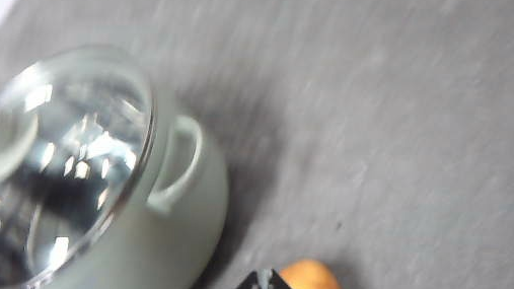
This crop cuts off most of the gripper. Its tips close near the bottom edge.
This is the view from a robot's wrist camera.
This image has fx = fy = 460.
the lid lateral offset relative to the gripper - Left by 0.195 metres.
